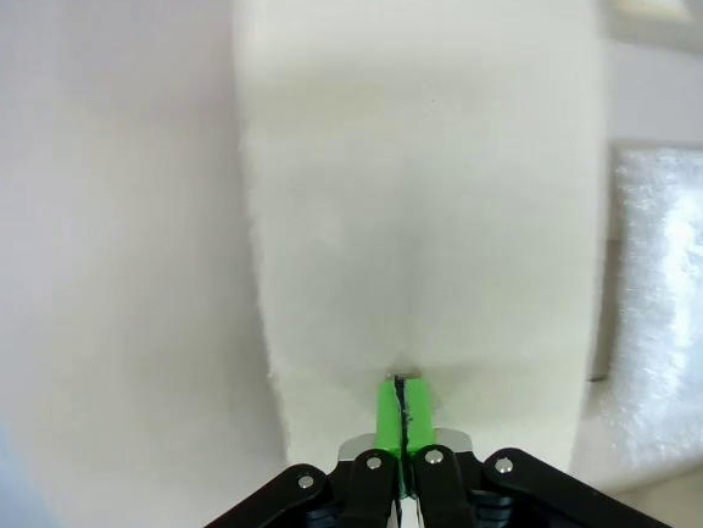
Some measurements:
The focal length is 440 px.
Query: Find the depth of the bubble wrap seen at 681,326.
a) 49.9 centimeters
b) 11.9 centimeters
c) 24.4 centimeters
d) 102.0 centimeters
Result: c
Query: Find the depth of the spot at 98,416.
a) 113.4 centimeters
b) 30.3 centimeters
c) 58.6 centimeters
Result: b
Query: Find the depth of the spot at 56,104.
a) 24.0 centimeters
b) 12.1 centimeters
Result: a
Query: Find the depth of the spot at 32,215.
a) 26.3 centimeters
b) 12.6 centimeters
Result: a
